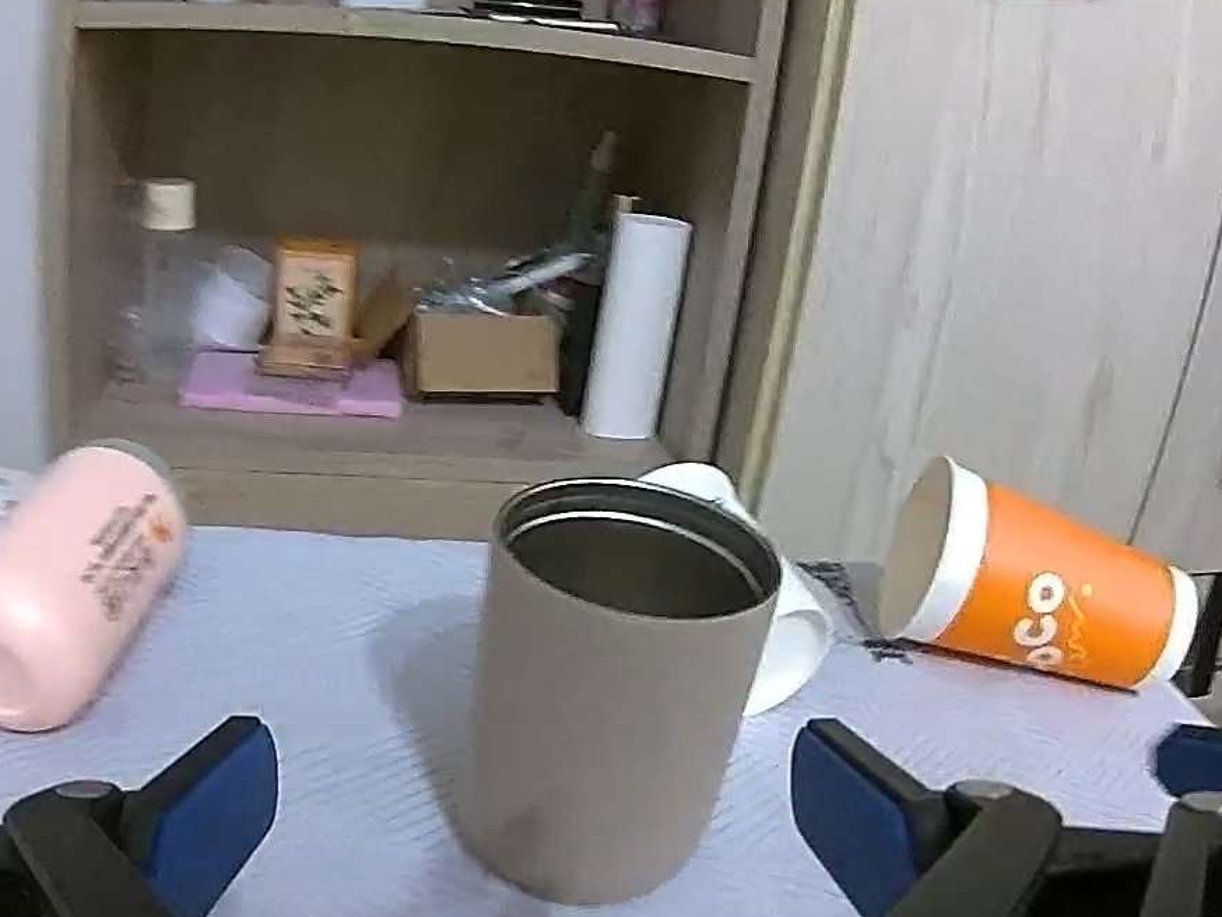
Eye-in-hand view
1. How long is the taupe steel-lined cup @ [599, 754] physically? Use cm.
Estimated 12.0 cm.
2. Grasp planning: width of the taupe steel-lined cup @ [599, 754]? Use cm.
I'd estimate 6.8 cm.
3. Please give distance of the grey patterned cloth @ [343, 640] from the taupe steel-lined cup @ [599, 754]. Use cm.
~15.7 cm
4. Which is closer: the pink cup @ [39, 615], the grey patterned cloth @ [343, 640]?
Should be the pink cup.
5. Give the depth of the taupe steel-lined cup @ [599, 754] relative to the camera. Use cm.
It's about 25.3 cm away.
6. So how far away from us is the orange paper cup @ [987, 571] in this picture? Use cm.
I'd estimate 39.0 cm.
